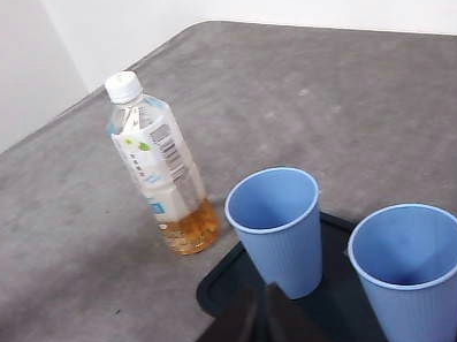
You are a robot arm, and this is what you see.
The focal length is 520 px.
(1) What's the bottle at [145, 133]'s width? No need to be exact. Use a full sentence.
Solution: The bottle at [145, 133] has a width of 6cm.
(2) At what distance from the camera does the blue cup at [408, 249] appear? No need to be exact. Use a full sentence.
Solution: The blue cup at [408, 249] is at a depth of 42cm.
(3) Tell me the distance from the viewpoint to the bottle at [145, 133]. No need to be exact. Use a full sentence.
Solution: The camera sees the bottle at [145, 133] at a depth of 47cm.
